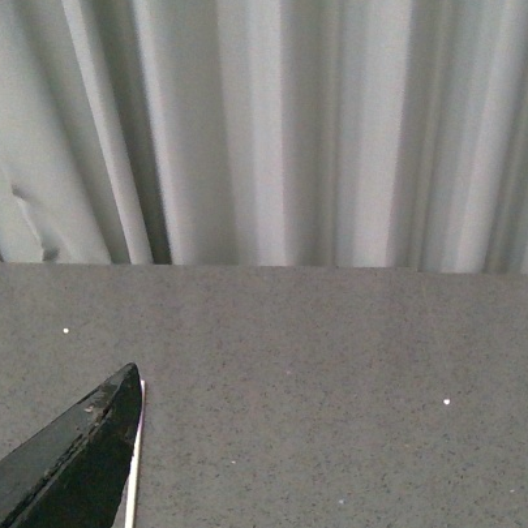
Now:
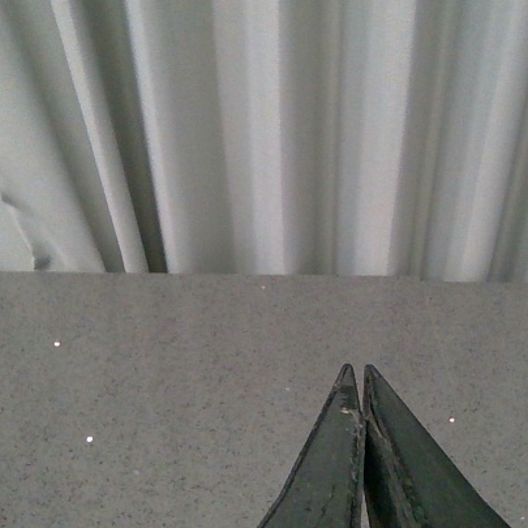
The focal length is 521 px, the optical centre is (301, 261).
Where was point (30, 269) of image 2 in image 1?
[39, 260]
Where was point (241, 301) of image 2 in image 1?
[244, 291]
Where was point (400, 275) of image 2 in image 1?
[398, 266]
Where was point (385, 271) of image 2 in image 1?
[383, 263]
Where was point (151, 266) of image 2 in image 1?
[156, 258]
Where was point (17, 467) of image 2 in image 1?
hidden
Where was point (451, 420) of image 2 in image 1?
[446, 401]
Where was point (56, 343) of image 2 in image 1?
[65, 330]
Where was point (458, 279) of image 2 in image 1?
[454, 270]
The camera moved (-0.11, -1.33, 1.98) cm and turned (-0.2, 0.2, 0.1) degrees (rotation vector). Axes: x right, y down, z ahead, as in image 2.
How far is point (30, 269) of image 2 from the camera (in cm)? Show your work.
Match in image 1: (39, 260)
Lens distortion: small
With the camera's turn undone = (39, 260) rotated by (0.2, -0.2, -0.1) degrees = (37, 259)
Parallax in y = 259 − 269 = -10 px
Pixels from centre = 259 − 261 = -2 px
Depth = (focal length × move down − pixels from centre × move ahead) ÷ parallax = (521 × (-1.33) − (-2) × 1.98) ÷ (-10) = (-692.93 − (-3.96)) ÷ (-10) = -688.97 ÷ (-10) = 68.9 cm
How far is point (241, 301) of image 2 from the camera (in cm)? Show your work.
Match in image 1: (244, 291)
Lens distortion: small
With the camera's turn undone = (244, 291) rotated by (0.2, -0.2, -0.1) degrees = (242, 289)
Parallax in y = 289 − 301 = -12 px
Pixels from centre = 289 − 261 = 28 px
Depth = (focal length × move down − pixels from centre × move ahead) ÷ parallax = (521 × (-1.33) − 28 × 1.98) ÷ (-12) = (-692.93 − 55.44) ÷ (-12) = -748.37 ÷ (-12) = 62.4 cm
